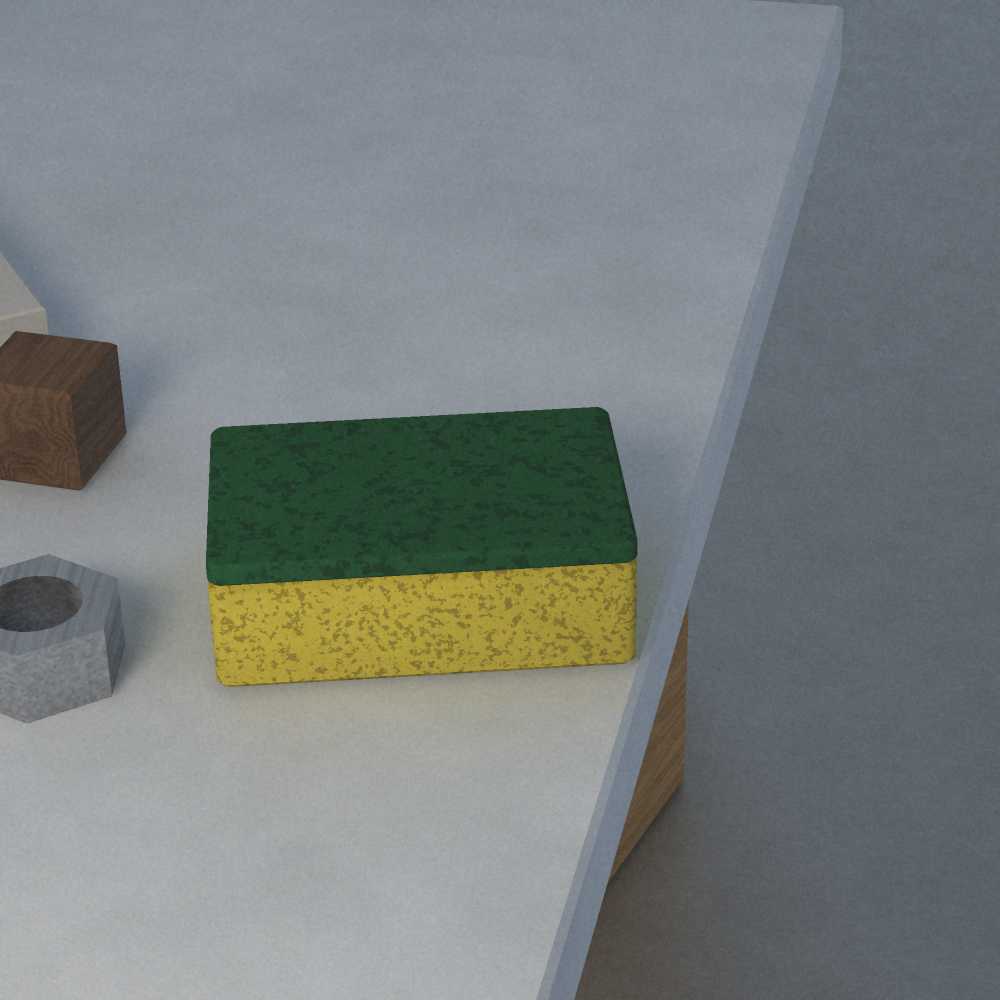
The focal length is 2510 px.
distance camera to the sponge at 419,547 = 60.7 centimetres
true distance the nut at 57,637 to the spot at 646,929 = 132.2 centimetres
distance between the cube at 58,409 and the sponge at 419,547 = 13.4 centimetres
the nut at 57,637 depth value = 60.6 centimetres
